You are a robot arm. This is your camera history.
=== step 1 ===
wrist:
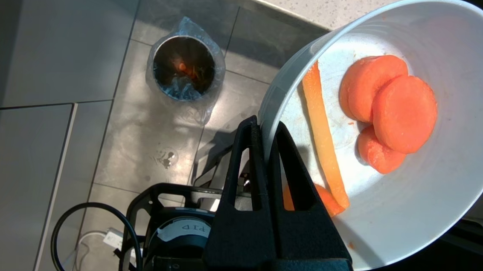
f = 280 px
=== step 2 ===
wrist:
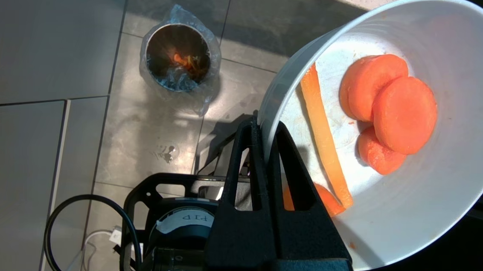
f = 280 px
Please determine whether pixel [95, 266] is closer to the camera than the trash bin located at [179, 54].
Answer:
no
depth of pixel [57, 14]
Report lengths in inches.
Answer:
20 inches from the camera.
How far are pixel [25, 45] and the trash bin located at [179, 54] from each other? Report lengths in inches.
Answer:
About 19 inches.
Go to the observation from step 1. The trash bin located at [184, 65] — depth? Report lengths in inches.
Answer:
It's roughly 35 inches from the lens.
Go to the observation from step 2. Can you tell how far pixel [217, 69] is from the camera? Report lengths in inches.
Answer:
Estimated at 33 inches.
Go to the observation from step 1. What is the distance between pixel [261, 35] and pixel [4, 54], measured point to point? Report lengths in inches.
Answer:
~34 inches
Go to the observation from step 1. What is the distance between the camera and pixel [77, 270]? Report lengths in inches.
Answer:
Roughly 44 inches.
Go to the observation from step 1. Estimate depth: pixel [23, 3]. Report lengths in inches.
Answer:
15 inches, roughly.
